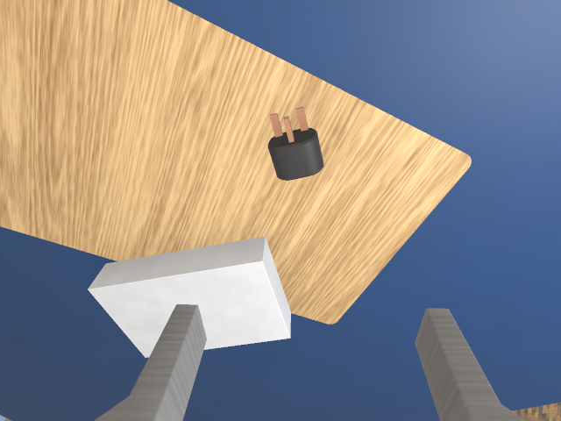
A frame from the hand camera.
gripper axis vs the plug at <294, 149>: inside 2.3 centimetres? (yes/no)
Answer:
yes
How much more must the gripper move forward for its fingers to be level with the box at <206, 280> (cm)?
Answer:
Approximately 15.2 centimetres.
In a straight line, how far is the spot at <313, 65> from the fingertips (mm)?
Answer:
About 200 millimetres straight-line.
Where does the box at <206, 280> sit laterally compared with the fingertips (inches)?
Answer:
It's 3.9 inches left.
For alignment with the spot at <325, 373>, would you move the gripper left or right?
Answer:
right
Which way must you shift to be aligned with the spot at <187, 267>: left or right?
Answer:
From what I can see, left.
